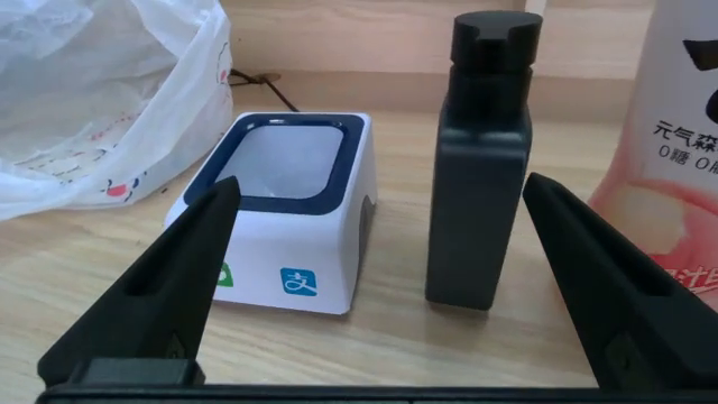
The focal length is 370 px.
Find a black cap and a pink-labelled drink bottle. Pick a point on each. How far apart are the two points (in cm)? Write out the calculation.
Black cap: at (494, 43), depth ≈ 11.5 cm
Pink-labelled drink bottle: at (673, 146), depth ≈ 12.3 cm
Gap in the image plane ≈ 7.1 cm
Depth gap = 12.3 - 11.5 = 0.8 cm
Straight-line distance = √(gap in the image plane² + depth gap²) = √(7.1² + 0.8²) = 7.1 cm
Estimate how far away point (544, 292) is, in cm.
20.4
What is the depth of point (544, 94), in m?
0.413
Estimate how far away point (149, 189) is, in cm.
30.4
